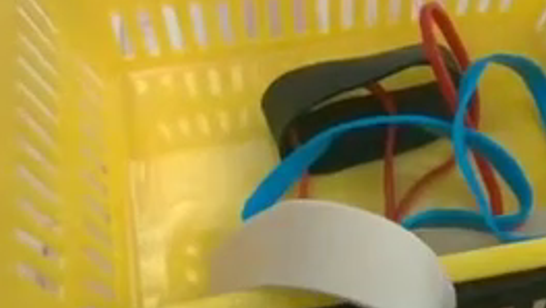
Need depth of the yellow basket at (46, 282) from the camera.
About 13.4 centimeters
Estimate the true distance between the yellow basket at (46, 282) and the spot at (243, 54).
About 9.7 centimeters
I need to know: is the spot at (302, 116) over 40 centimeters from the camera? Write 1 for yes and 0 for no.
0
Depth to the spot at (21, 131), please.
About 14.3 centimeters
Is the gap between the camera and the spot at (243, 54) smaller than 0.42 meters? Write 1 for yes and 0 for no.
1
